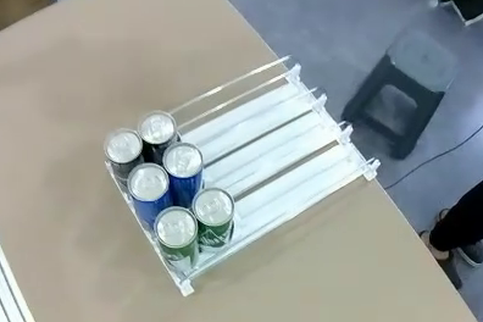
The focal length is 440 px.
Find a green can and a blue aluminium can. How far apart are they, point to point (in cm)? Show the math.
Green can: pixel (214, 203), depth ≈ 53.7 cm
Blue aluminium can: pixel (183, 162), depth ≈ 55.0 cm
Difference in the image plane ≈ 6.6 cm
Depth difference = 55.0 - 53.7 = 1.3 cm
Straight-line distance = √(difference in the image plane² + depth difference²) = √(6.6² + 1.3²) = 6.7 cm
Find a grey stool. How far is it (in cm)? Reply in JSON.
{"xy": [392, 116], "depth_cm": 183.5}
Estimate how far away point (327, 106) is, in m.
1.857
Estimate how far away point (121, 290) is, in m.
0.626
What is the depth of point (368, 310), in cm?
65.5
